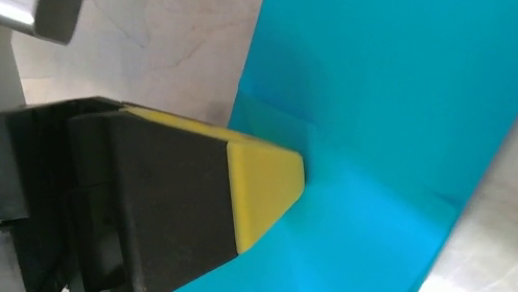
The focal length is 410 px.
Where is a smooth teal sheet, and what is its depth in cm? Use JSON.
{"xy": [400, 53], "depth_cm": 12.2}
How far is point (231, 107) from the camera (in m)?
0.173
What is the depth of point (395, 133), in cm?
12.6
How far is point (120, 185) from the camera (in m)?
0.117
